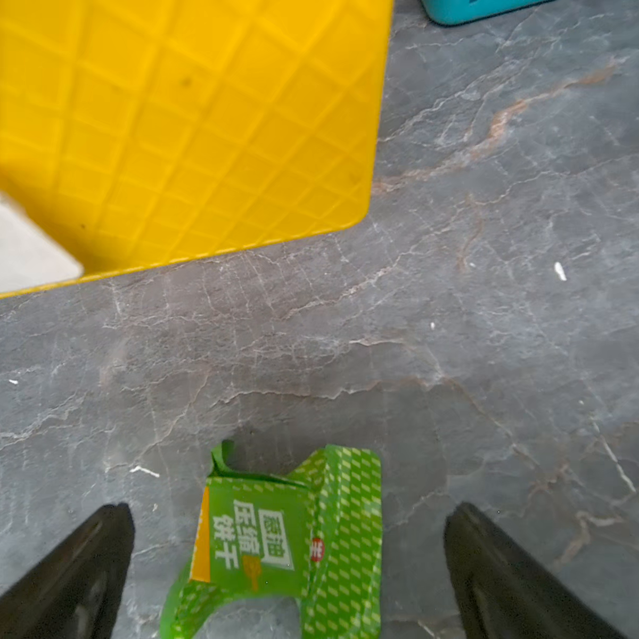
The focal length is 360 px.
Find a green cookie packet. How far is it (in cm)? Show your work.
Pixel: (288, 538)
Opposite edges: (196, 540), (381, 544)
Size in the image = √((381 − 196)² + (544 − 540)²) = 185 px
Real size ≈ 6.8 cm
Distance = focal length × real size ÷ size in the image = 360 × 6.8 ÷ 185 = 13.2 cm
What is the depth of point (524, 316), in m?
0.158
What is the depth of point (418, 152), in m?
0.201
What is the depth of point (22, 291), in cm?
9.3
